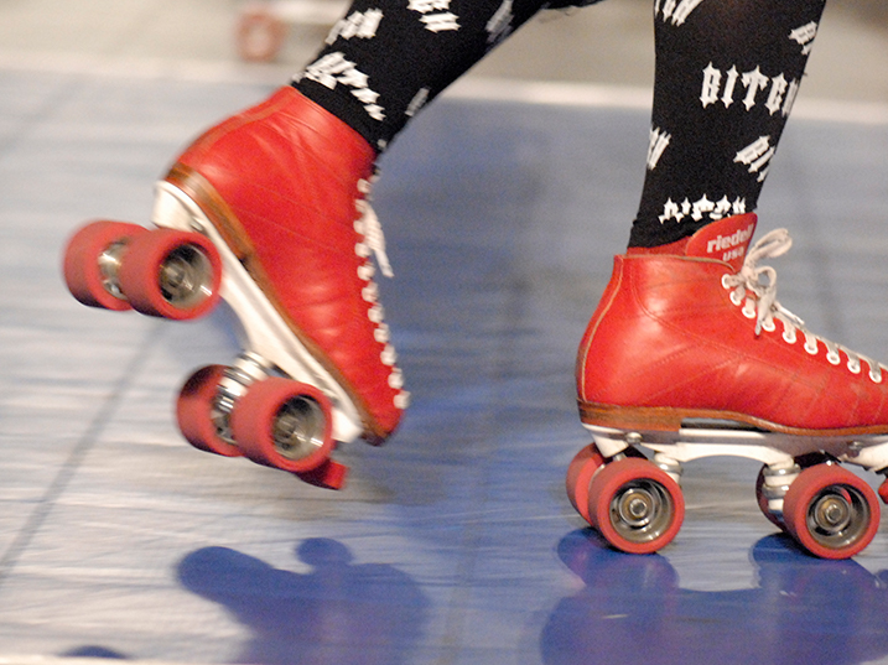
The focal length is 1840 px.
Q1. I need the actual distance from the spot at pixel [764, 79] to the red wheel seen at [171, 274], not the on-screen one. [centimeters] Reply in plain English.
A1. Straight-line distance, the spot at pixel [764, 79] to the red wheel seen at [171, 274]: 40.7 cm.

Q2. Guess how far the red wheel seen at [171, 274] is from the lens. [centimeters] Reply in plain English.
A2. From where the picture was taken, the red wheel seen at [171, 274] is about 117.8 cm away.

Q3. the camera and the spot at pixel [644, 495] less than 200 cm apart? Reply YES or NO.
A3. YES

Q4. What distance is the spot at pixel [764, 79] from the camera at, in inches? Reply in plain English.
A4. The spot at pixel [764, 79] appears at a camera distance of 47.7 in.

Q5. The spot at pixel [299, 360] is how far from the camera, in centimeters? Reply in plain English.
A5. The depth of the spot at pixel [299, 360] is 124.8 cm.

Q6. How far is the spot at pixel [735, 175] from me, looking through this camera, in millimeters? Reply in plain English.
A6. From the lens, the spot at pixel [735, 175] is about 1230 mm away.

